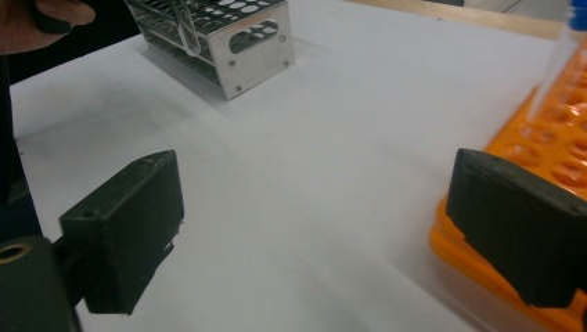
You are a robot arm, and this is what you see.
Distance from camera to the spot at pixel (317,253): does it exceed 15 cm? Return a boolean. True
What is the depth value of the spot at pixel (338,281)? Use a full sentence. The camera is separated from the spot at pixel (338,281) by 18 cm.
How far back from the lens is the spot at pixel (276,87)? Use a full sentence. The distance from the camera to the spot at pixel (276,87) is 34 cm.
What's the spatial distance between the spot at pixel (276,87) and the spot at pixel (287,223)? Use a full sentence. The distance of the spot at pixel (276,87) from the spot at pixel (287,223) is about 18 cm.
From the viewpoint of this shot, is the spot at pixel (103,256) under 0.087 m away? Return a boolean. True
